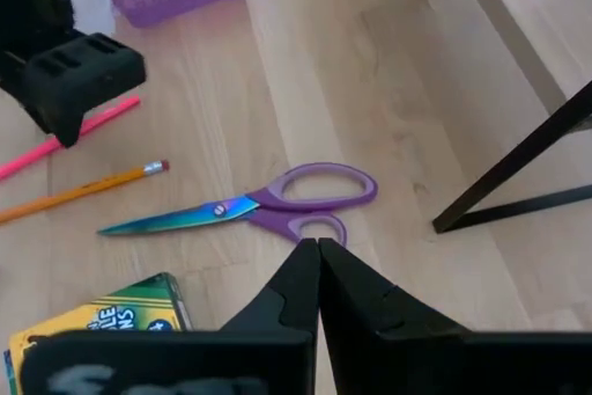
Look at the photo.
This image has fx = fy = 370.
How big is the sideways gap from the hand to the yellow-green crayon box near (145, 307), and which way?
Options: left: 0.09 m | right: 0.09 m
left: 0.09 m
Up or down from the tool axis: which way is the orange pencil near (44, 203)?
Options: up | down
down
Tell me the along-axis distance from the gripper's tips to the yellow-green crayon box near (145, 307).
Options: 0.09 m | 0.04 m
0.09 m
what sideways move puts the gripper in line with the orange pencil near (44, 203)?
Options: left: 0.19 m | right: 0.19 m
left: 0.19 m
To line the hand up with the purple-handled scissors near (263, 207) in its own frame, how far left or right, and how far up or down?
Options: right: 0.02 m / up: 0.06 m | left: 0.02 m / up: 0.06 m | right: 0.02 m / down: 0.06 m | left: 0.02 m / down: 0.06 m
left: 0.02 m / down: 0.06 m
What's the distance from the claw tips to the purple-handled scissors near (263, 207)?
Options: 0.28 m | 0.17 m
0.17 m
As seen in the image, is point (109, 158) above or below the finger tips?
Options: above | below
above
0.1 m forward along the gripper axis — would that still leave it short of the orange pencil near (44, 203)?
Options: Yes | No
Yes
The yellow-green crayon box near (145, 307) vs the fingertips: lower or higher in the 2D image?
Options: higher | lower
lower
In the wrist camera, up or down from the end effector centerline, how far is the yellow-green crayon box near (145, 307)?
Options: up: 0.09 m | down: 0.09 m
down: 0.09 m
